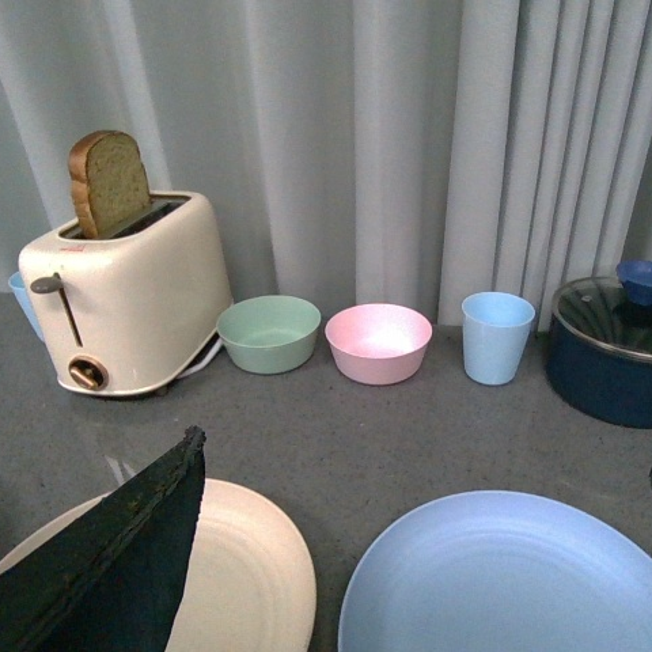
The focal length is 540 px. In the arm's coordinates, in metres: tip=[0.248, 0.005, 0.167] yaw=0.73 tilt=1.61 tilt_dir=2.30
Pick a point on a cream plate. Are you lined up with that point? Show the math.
Cream plate: pixel (250, 583)
Spot straight below the gripper: below the picture
Error right in the picture ≈ -0.103 m
Error up in the picture ≈ 0.166 m
Picture right, in the arm's axes = (cos(yaw), sin(yaw)) = (cos(0.73), sin(0.73)) = (0.745, 0.667)
Picture up, in the arm's axes = (-sin(yaw), cos(yaw)) = (-0.667, 0.745)
Move = error right · picture right + error up · picture up = -0.103 · (0.745, 0.667) + 0.166 · (-0.667, 0.745) = (-0.187, 0.055) m
Goal = tip + move = (0.248, 0.005) + (-0.187, 0.055) = (0.061, 0.060) m
Length of the move = √((-0.187)² + 0.055²) = 0.195 m
Lined up (within 0.02 m)? 0.195 ≥ 0.02, so no
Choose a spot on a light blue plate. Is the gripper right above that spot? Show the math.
Light blue plate: pixel (485, 571)
Spot straight below the gripper: below the picture
Error right in the picture ≈ 0.060 m
Error up in the picture ≈ 0.182 m
Picture right, in the arm's axes = (cos(yaw), sin(yaw)) = (cos(0.73), sin(0.73)) = (0.745, 0.667)
Picture up, in the arm's axes = (-sin(yaw), cos(yaw)) = (-0.667, 0.745)
Move = error right · picture right + error up · picture up = 0.060 · (0.745, 0.667) + 0.182 · (-0.667, 0.745) = (-0.077, 0.176) m
Goal = tip + move = (0.248, 0.005) + (-0.077, 0.176) = (0.171, 0.181) m
Length of the move = √((-0.077)² + 0.176²) = 0.192 m
Lined up (within 0.02 m)? 0.192 ≥ 0.02, so no
